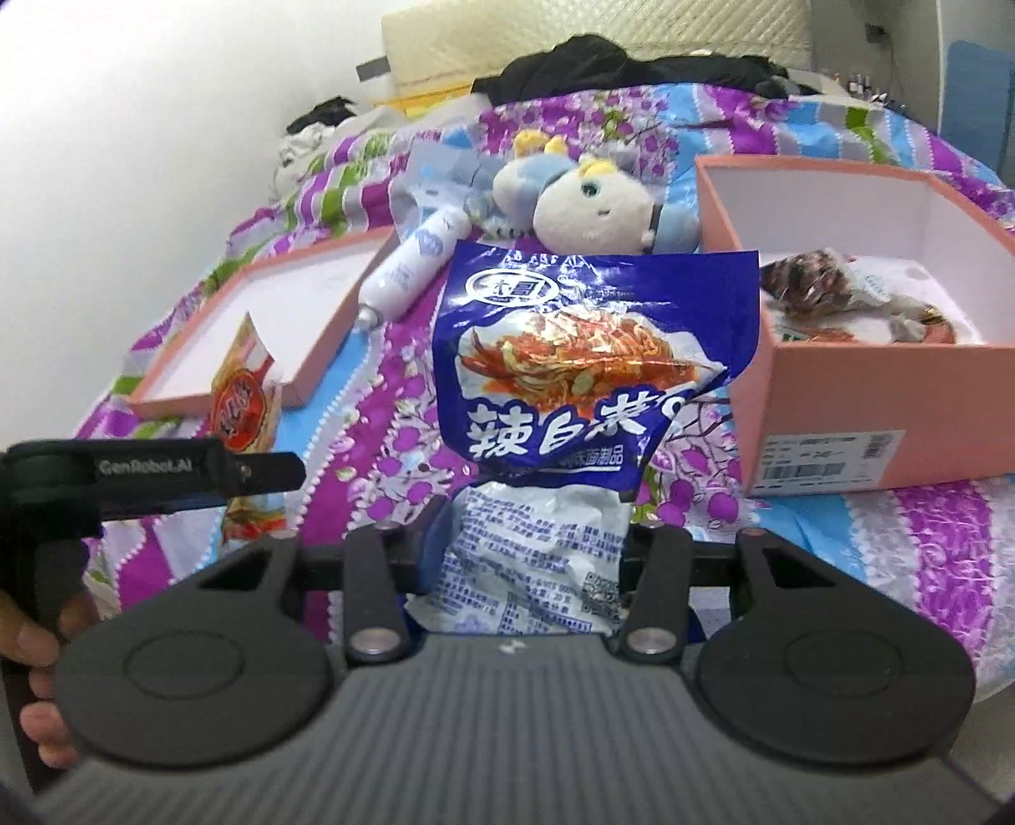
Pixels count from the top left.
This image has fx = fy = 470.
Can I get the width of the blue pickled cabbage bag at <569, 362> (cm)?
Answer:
9 cm
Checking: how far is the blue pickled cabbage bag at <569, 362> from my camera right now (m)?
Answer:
0.13 m
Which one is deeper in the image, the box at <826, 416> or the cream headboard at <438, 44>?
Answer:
the cream headboard
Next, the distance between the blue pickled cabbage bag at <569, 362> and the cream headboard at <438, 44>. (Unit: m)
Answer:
2.12 m
